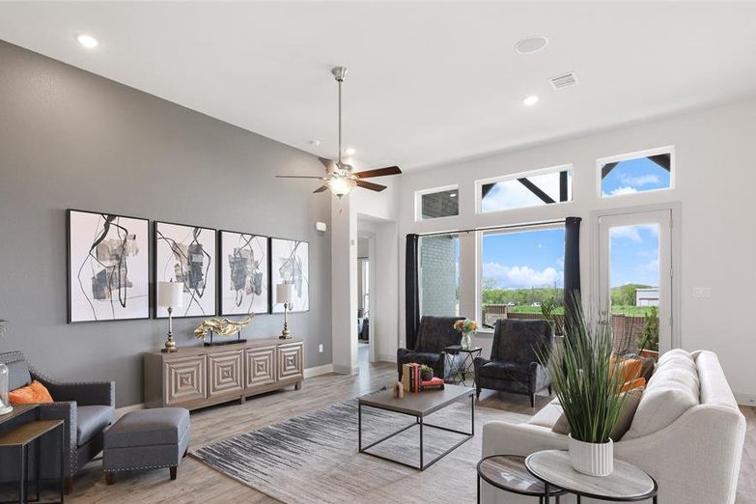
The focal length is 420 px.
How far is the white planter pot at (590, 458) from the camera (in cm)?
167.7
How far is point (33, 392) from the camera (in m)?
2.950
